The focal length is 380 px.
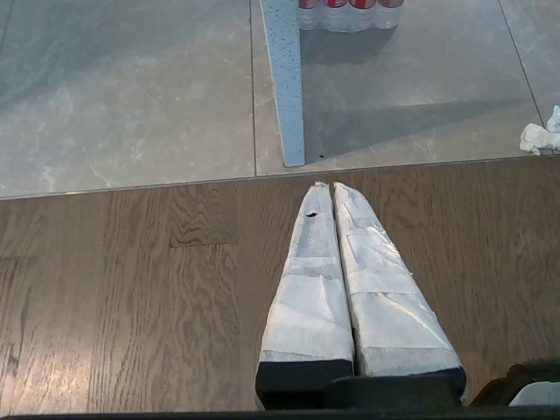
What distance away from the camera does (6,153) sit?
0.854 metres

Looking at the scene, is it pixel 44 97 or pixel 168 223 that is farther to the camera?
pixel 44 97

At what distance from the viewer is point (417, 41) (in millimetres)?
899

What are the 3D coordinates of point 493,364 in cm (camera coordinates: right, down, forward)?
(36.8, 26.6, 63.0)

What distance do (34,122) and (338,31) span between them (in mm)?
732

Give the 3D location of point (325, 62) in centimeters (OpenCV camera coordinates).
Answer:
(10.7, -34.7, 89.4)

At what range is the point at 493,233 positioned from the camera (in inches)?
28.08

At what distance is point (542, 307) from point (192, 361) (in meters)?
0.633

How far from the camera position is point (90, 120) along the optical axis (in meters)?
0.872

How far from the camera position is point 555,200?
72.8 centimetres

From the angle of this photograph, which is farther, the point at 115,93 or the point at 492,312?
the point at 115,93

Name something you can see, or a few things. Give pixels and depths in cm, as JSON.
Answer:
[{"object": "wooden floor", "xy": [100, 291], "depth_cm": 72.3}]

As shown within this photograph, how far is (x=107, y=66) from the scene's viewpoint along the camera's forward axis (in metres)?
0.930

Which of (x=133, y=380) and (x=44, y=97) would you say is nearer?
(x=133, y=380)

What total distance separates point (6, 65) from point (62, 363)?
735 millimetres

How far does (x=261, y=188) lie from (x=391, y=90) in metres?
0.373

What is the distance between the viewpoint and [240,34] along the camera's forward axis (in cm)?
94.2

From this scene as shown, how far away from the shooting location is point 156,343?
2.229ft
